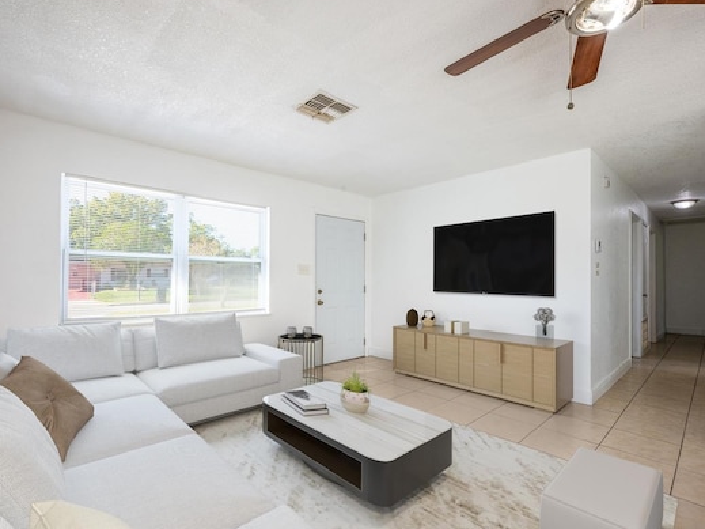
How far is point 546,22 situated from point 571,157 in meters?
2.63

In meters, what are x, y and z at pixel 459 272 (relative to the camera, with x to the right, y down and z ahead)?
(1.39, 0.11, 4.62)

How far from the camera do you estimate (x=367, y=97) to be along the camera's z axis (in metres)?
2.63

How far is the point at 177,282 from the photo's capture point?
3.90 m

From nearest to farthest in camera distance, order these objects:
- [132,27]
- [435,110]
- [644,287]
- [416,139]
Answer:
[132,27] → [435,110] → [416,139] → [644,287]

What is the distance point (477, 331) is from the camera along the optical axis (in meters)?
4.34

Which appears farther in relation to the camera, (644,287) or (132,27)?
(644,287)

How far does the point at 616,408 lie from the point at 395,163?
11.0 feet

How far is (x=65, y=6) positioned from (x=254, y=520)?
2.48 m

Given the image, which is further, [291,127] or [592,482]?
[291,127]

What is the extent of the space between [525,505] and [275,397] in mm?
1730

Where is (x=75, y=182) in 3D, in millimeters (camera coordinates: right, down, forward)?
(-2510, -735, 3344)

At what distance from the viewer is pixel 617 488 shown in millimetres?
1547

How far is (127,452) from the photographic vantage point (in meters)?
1.76

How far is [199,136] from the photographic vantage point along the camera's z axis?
3.44 meters

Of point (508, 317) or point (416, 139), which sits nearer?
point (416, 139)

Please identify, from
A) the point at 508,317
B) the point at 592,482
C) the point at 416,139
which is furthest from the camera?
the point at 508,317

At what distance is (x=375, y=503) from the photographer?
1808 millimetres

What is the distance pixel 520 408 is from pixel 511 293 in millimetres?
1294

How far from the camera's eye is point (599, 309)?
3.83m

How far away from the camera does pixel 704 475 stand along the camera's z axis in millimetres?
2258

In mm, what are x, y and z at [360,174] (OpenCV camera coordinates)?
(112, -1129, 4597)

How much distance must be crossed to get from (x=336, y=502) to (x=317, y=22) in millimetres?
2574
